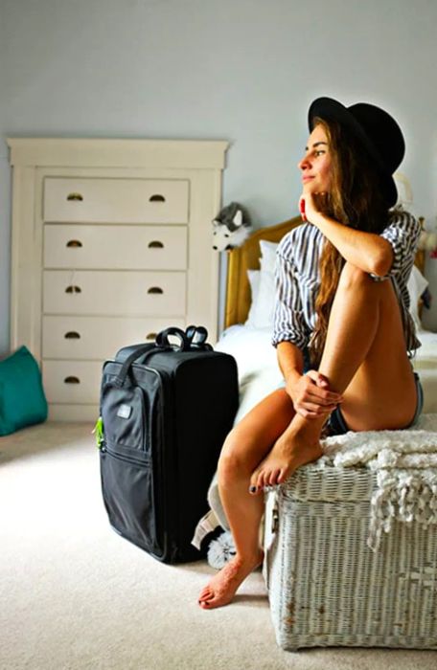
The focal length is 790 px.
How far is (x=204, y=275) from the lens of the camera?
4.04m

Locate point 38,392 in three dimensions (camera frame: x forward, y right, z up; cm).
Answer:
(391, -88, -29)

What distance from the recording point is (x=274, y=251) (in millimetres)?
3842

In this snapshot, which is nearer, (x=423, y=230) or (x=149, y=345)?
(x=149, y=345)

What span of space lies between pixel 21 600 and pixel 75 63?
3008mm

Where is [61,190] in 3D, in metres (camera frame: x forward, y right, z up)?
(4.02, -0.79, 0.73)

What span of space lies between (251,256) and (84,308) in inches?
35.1

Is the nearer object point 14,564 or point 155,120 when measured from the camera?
point 14,564

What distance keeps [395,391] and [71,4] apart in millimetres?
3161

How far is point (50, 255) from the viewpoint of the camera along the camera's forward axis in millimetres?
4051

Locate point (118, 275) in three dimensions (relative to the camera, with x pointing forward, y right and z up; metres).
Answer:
(4.03, -0.51, 0.30)

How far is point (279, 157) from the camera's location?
4.03 metres

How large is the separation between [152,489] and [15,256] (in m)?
2.37

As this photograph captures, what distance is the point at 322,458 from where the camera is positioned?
5.09 ft

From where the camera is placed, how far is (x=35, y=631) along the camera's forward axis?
162 cm

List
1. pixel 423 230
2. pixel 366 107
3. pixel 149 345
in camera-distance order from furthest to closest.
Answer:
pixel 423 230 → pixel 149 345 → pixel 366 107

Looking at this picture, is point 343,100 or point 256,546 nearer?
point 256,546

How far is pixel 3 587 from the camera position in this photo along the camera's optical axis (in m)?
1.85

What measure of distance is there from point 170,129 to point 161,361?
7.40 feet

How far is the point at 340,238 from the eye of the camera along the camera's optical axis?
1656 mm

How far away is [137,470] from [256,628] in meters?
0.56

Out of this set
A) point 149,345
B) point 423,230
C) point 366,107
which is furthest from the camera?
point 423,230

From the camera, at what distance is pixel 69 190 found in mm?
4020
